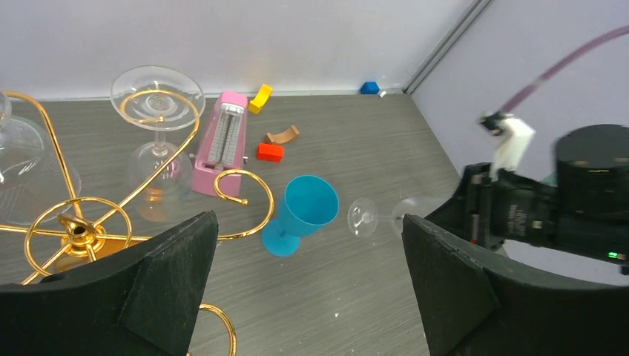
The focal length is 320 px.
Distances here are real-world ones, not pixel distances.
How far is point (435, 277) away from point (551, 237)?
10.37 inches

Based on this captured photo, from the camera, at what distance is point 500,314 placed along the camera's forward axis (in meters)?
0.07

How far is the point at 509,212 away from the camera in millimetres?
321

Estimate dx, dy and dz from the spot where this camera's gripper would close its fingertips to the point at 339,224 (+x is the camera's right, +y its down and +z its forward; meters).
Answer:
(0.054, 0.076, 0.515)

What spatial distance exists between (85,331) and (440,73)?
40.49 inches

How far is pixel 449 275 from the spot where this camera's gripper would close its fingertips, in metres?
0.07

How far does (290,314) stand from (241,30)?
53.5cm

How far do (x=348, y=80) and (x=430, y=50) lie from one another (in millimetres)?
258

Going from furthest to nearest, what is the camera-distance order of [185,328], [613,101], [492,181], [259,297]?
[613,101] → [259,297] → [492,181] → [185,328]

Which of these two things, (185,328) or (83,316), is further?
(185,328)

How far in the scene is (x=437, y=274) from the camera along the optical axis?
10.7 cm

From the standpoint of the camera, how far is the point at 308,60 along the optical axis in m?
0.77

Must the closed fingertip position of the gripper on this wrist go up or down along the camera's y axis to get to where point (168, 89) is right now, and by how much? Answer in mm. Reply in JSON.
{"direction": "up", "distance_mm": 93}

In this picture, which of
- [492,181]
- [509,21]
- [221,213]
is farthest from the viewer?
[509,21]

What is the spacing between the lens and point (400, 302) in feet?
2.04

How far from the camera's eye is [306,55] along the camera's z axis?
2.465 ft

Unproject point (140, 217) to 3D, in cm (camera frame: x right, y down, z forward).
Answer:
(-28.7, 6.4, 52.5)

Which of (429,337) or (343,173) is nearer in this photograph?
(429,337)

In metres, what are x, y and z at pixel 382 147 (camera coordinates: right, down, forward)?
(0.176, -0.080, 0.835)

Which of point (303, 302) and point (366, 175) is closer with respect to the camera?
point (303, 302)

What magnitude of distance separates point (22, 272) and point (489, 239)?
0.59 meters

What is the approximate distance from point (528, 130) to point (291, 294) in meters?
0.43

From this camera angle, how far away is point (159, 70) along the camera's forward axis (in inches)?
10.56

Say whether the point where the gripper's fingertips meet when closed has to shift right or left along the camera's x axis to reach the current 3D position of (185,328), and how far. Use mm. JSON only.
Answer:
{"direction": "left", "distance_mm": 42}

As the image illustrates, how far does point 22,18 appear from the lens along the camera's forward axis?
46.6cm

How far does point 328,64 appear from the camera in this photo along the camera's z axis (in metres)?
0.81

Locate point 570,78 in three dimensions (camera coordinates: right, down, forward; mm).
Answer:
(545, -213, 674)
